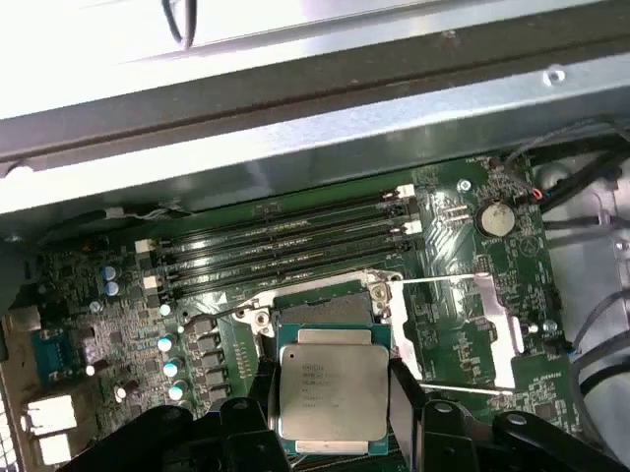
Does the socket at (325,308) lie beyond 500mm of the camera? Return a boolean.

false

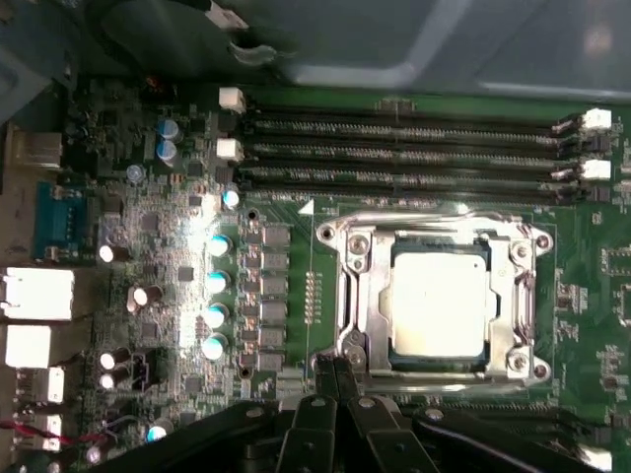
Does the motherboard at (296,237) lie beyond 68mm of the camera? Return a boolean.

true

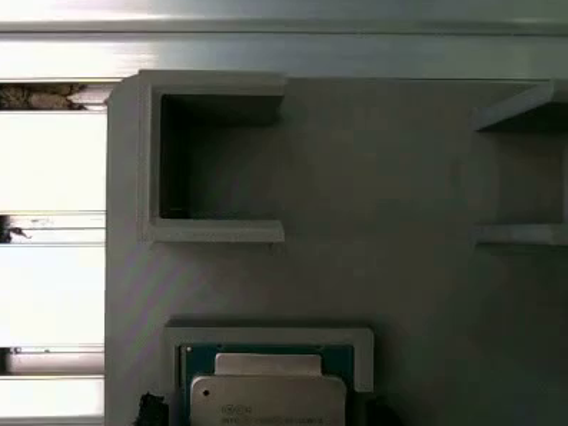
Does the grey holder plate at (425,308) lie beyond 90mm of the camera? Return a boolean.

true

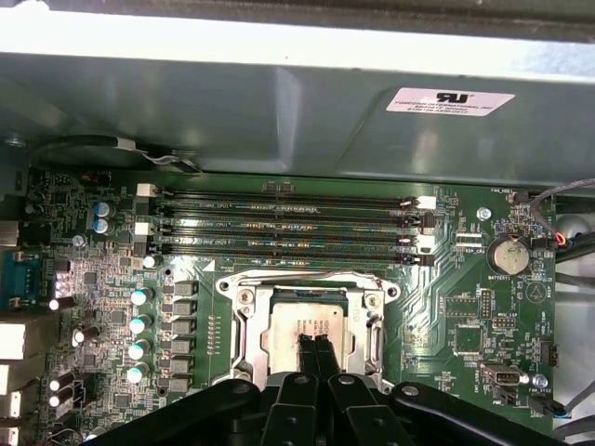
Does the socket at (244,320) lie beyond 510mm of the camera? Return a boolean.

false

